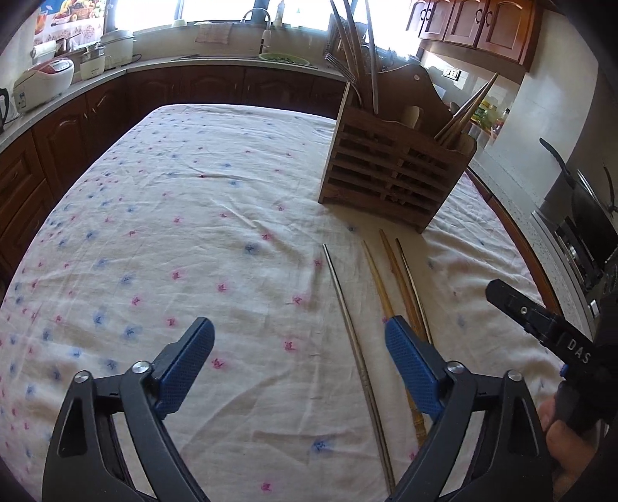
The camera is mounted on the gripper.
camera distance: point [193, 93] less than point [419, 376]? Return JSON. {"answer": false}
Depth estimate for point [420, 399], please. I need it in mm. Return JSON. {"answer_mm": 65}
What's the range from the camera to point [111, 145]? I need it in mm. Return JSON. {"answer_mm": 899}
Where along the depth axis is point [417, 225], counting from the camera? I need it in mm. Return JSON. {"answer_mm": 273}
depth check: point [308, 185] beyond point [423, 370]? Return JSON. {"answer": true}
Distance, point [419, 376] to point [308, 185]? I need it in mm. Return JSON. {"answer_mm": 250}
